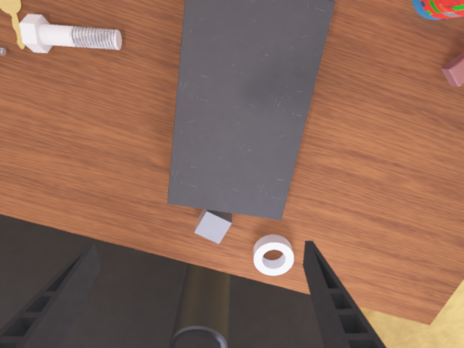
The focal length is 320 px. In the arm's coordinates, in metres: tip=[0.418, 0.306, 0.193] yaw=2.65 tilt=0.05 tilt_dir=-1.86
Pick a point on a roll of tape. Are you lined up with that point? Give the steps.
Roll of tape: pixel (275, 264)
Where the gripper would land: (224, 120)
Offset right in the image ≈ 0.062 m
Offset up in the image ≈ -0.209 m
Image right, in the arm's axes = (cos(yaw), sin(yaw)) = (cos(2.65), sin(2.65)) = (-0.882, 0.472)
Image up, in the arm's axes = (-sin(yaw), cos(yaw)) = (-0.472, -0.882)
Move = offset right × image right + offset up × image up = 0.062 × (-0.882, 0.472) + (-0.209) × (-0.472, -0.882) = (0.044, 0.214) m
New position = tip + move = (0.418, 0.306) + (0.044, 0.214) = (0.462, 0.520) m
Distance to move = √(0.044² + 0.214²) = 0.218 m
Lined up (within 0.02 m)? 0.218 ≥ 0.02, so no
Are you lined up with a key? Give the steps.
Key: pixel (14, 11)
Where the gripper would land: (224, 120)
Offset right in the image ≈ -0.217 m
Offset up in the image ≈ 0.108 m
Image right, in the arm's axes = (cos(yaw), sin(yaw)) = (cos(2.65), sin(2.65)) = (-0.882, 0.472)
Image up, in the arm's axes = (-sin(yaw), cos(yaw)) = (-0.472, -0.882)
Move = offset right × image right + offset up × image up = -0.217 × (-0.882, 0.472) + 0.108 × (-0.472, -0.882) = (0.140, -0.198) m
New position = tip + move = (0.418, 0.306) + (0.140, -0.198) = (0.558, 0.108) m
Distance to move = √(0.140² + (-0.198)²) = 0.242 m
Lined up (within 0.02 m)? 0.242 ≥ 0.02, so no
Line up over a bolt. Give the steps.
Bolt: pixel (51, 35)
Where the gripper would land: (224, 120)
Offset right in the image ≈ -0.171 m
Offset up in the image ≈ 0.086 m
Image right, in the arm's axes = (cos(yaw), sin(yaw)) = (cos(2.65), sin(2.65)) = (-0.882, 0.472)
Image up, in the arm's axes = (-sin(yaw), cos(yaw)) = (-0.472, -0.882)
Move = offset right × image right + offset up × image up = -0.171 × (-0.882, 0.472) + 0.086 × (-0.472, -0.882) = (0.110, -0.157) m
New position = tip + move = (0.418, 0.306) + (0.110, -0.157) = (0.528, 0.149) m
Distance to move = √(0.110² + (-0.157)²) = 0.192 m
Already lined up (within 0.02 m)? 0.192 ≥ 0.02, so no
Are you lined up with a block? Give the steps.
Block: pixel (213, 225)
Where the gripper would land: (224, 120)
Offset right in the image ≈ -0.018 m
Offset up in the image ≈ -0.131 m
Image right, in the arm's axes = (cos(yaw), sin(yaw)) = (cos(2.65), sin(2.65)) = (-0.882, 0.472)
Image up, in the arm's axes = (-sin(yaw), cos(yaw)) = (-0.472, -0.882)
Move = offset right × image right + offset up × image up = -0.018 × (-0.882, 0.472) + (-0.131) × (-0.472, -0.882) = (0.078, 0.107) m
New position = tip + move = (0.418, 0.306) + (0.078, 0.107) = (0.496, 0.413) m
Distance to move = √(0.078² + 0.107²) = 0.132 m
Lined up (within 0.02 m)? 0.132 ≥ 0.02, so no
